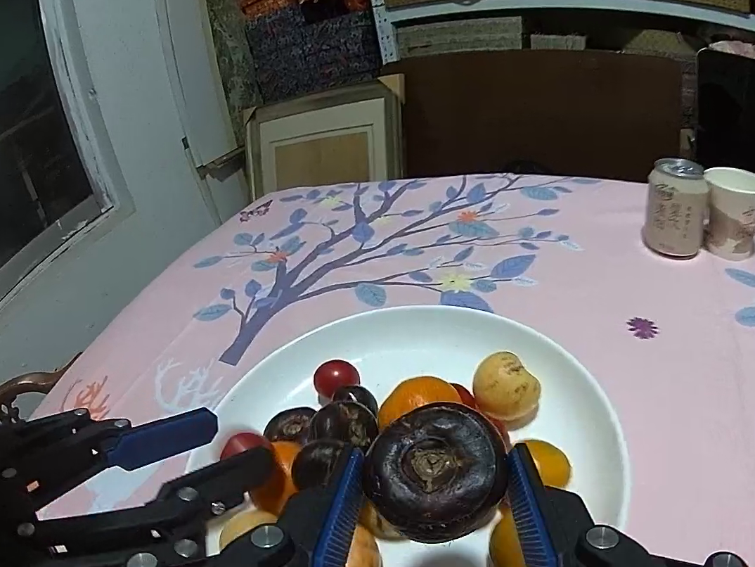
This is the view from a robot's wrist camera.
Query: What width must the gripper clear to close on the dark fruit @ <435, 470> in centimeters? Answer in JSON.
Result: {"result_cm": 4}
Query: Of the red tomato @ <337, 372> and the dark fruit @ <435, 470>, which sits deeper in the scene? Answer in JSON.
Result: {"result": "red tomato"}
Query: Estimate depth: the yellow fruit @ <552, 464>. [centimeters] Answer in JSON.
Result: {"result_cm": 21}
